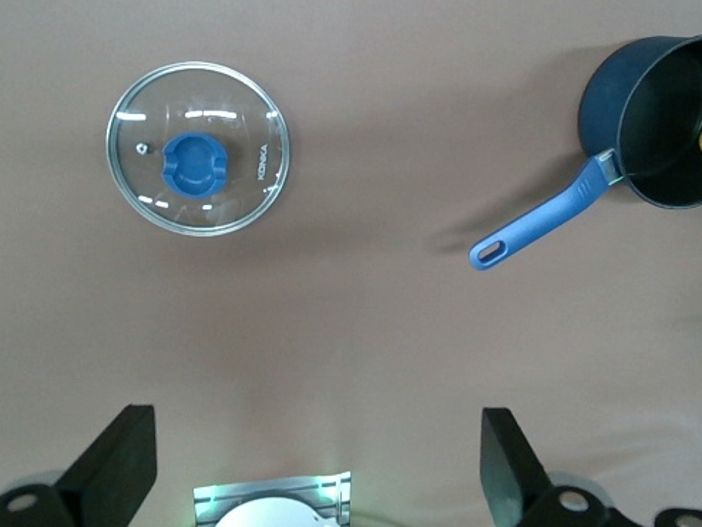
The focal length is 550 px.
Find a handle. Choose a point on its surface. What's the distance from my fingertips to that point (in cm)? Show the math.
Where the fingertips would meet: at (321, 418), depth ≈ 16.4 cm
Handle: at (600, 174), depth ≈ 52.3 cm
Ahead = object depth - fingertip depth = 52.3 - 16.4 = 35.9 cm
Right of the fingertips ≈ 24.2 cm
Down from the fingertips ≈ -9.6 cm
Distance = √(ahead² + right² + down²) = √(35.9² + 24.2² + (-9.6)²) = 44.3 cm
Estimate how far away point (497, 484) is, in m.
0.130
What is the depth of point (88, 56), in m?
0.493
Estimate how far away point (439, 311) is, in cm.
65.0
